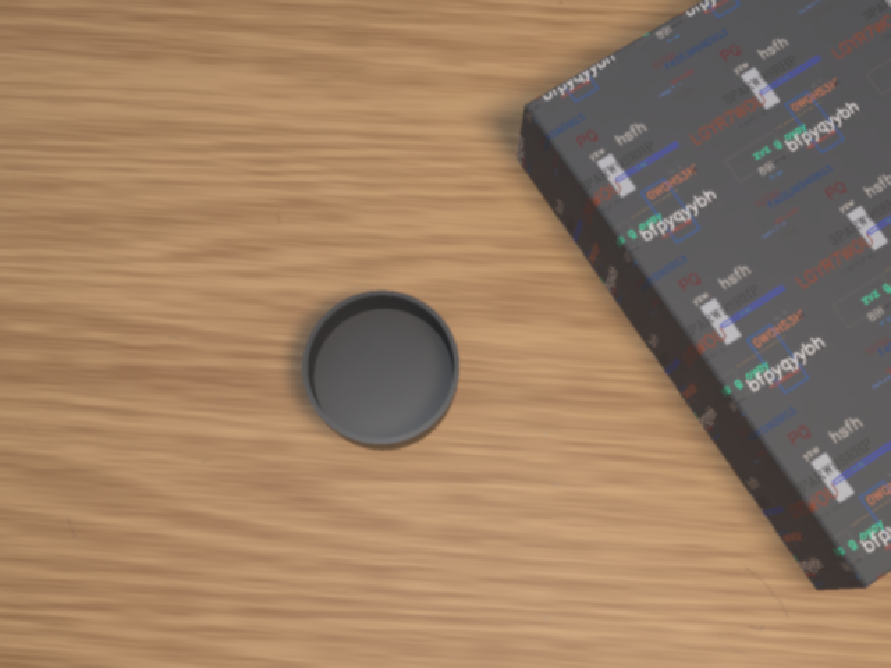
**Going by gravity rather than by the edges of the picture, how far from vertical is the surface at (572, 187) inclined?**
1°

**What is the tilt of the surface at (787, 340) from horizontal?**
0°

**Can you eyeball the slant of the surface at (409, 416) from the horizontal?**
0°

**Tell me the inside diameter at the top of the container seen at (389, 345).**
4.6 cm

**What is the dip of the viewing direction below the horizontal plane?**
76°

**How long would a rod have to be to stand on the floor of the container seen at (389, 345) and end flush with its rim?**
1.5 cm

